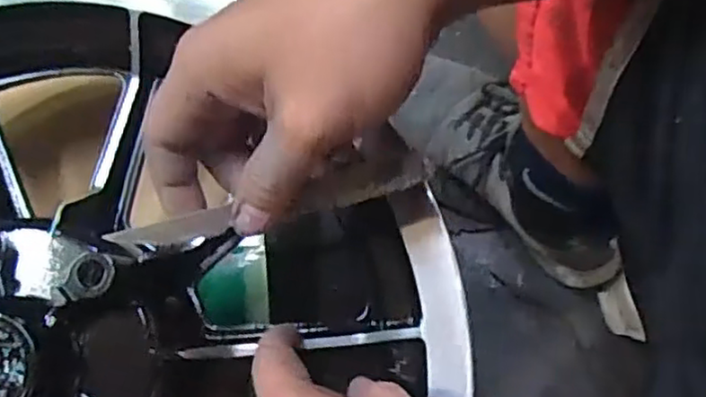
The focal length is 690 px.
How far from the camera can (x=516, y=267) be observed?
69.3 centimetres

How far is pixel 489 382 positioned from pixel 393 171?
1.450 ft

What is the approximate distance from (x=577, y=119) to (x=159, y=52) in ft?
0.78

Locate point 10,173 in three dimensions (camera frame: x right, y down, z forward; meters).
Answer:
(-0.197, -0.014, 0.394)

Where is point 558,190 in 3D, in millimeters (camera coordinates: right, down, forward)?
(174, -6, 582)

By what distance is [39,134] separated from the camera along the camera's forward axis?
19.49 inches

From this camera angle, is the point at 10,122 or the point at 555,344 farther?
the point at 555,344

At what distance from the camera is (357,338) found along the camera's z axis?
35.7cm

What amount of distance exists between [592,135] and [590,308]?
34.2 cm

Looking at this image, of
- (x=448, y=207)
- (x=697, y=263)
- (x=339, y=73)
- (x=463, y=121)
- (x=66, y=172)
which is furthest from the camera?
(x=448, y=207)

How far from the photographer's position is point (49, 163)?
19.41 inches

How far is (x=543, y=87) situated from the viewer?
408 millimetres

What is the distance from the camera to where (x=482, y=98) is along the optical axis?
662mm

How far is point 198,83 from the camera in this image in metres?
0.25

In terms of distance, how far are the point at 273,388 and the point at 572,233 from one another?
1.274 ft

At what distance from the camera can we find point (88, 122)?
49.5 centimetres

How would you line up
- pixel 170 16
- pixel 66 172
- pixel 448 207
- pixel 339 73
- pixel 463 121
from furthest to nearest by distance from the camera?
pixel 448 207 → pixel 463 121 → pixel 66 172 → pixel 170 16 → pixel 339 73

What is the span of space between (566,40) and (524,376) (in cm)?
39.7

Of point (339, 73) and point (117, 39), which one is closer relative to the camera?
point (339, 73)

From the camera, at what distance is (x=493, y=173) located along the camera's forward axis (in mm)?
630

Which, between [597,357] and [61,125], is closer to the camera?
[61,125]

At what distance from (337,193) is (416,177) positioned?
0.03 metres

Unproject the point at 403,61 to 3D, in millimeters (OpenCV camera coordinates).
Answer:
(18, -48, 240)
